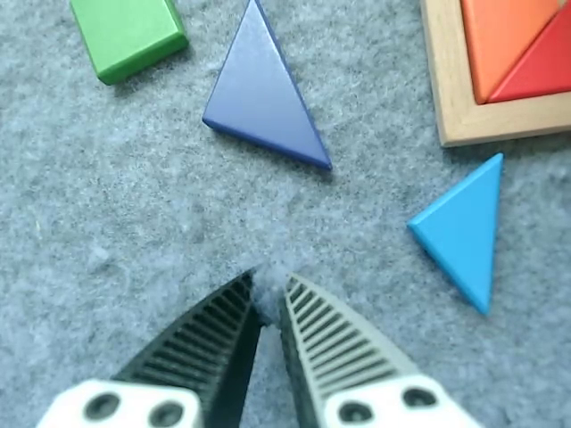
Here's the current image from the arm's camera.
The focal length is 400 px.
> Please compare point column 332, row 376 and point column 208, row 196 and say which is nearer to the camera.
A: point column 208, row 196
B: point column 332, row 376
B: point column 332, row 376
> distance from point column 208, row 196 to point column 77, row 101?
A: 6.5 cm
B: 11.7 cm
A: 6.5 cm
> So how far away from us is point column 71, row 189 in this picture?
A: 8.7 cm
B: 5.0 cm
C: 2.9 cm
D: 15.0 cm
D: 15.0 cm
> How far does point column 240, row 56 lie from the point of view of this shot?
A: 6.9 cm
B: 13.4 cm
B: 13.4 cm
> What's the depth to point column 77, row 101?
A: 15.3 cm
B: 32.2 cm
A: 15.3 cm
> What's the camera depth reading for point column 454, row 45?
A: 12.3 cm
B: 6.0 cm
C: 25.0 cm
D: 51.0 cm
A: 12.3 cm
> Now find how far point column 246, row 153 is from point column 240, row 56.
A: 6.3 cm
B: 3.2 cm
C: 0.8 cm
D: 1.6 cm
B: 3.2 cm
